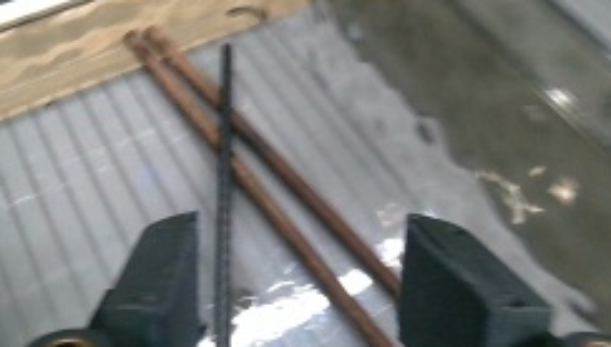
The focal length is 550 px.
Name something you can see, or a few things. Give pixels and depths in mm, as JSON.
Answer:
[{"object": "thin black stick", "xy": [225, 149], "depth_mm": 204}]

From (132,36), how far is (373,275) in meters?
0.140

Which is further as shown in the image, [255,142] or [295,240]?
[255,142]

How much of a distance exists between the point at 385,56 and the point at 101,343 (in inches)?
5.94

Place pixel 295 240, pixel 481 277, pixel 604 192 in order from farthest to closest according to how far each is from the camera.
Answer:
pixel 295 240 → pixel 604 192 → pixel 481 277

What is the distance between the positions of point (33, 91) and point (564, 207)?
196 millimetres

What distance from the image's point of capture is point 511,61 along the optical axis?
0.146 m

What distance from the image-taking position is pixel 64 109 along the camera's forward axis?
21.7 cm

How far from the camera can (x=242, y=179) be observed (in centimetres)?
20.0

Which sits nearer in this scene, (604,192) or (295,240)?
(604,192)

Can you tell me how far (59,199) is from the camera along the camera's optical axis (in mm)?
193

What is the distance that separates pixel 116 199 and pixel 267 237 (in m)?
0.057

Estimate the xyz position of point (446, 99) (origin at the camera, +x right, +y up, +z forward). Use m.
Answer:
(0.042, 0.022, 0.174)

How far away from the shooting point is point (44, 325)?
0.166 m

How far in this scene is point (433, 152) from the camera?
18.9 cm

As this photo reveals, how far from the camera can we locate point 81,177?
0.654ft

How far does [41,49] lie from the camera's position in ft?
0.696

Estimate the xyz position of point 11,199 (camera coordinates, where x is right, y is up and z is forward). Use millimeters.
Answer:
(-108, -9, 191)
